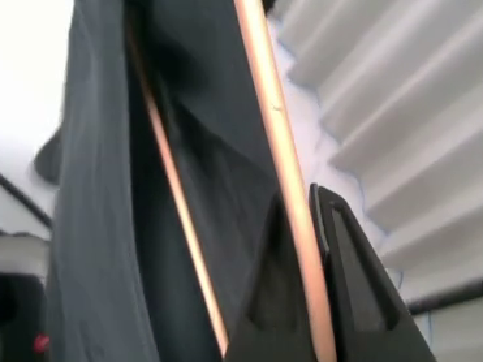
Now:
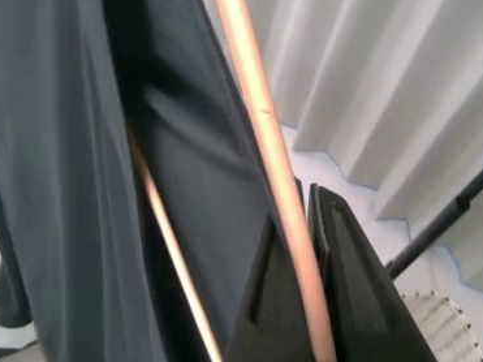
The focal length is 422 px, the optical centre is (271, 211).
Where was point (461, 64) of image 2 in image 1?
out of view
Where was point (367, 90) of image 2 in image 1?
[423, 140]
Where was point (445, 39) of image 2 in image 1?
out of view
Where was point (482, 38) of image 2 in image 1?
out of view
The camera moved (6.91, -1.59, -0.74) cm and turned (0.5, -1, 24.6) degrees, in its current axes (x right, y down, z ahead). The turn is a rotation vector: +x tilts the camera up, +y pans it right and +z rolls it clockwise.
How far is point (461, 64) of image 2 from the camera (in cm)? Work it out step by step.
In image 1: out of view, so can't triangulate
Estimated depth: about 112.7 cm
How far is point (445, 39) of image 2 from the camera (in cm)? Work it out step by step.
In image 1: out of view, so can't triangulate
Estimated depth: about 110.8 cm
